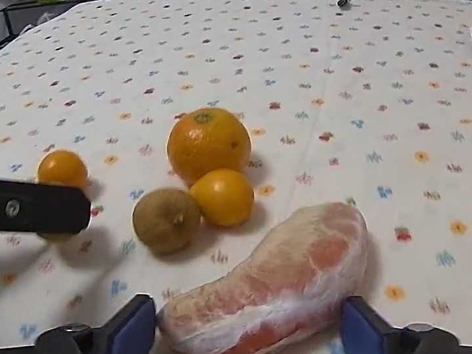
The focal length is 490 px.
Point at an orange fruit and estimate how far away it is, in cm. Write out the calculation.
Pixel: (209, 137)
Edge pixels: (167, 155), (246, 131)
Size in the image = √((246 - 167)² + (155 - 131)²) = 83 px
Physical size ≈ 3.8 cm
Depth = focal length × physical size / size in the image = 490 × 3.8 / 83 = 22.4 cm
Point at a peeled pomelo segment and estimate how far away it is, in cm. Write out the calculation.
Pixel: (285, 292)
Edge pixels: (249, 256), (306, 337)
Size in the image = √((306 - 249)² + (337 - 256)²) = 99 px
Physical size ≈ 3.0 cm
Depth = focal length × physical size / size in the image = 490 × 3.0 / 99 = 14.8 cm
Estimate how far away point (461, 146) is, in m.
0.24
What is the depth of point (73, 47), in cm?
40.9
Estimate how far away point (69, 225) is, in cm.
17.7
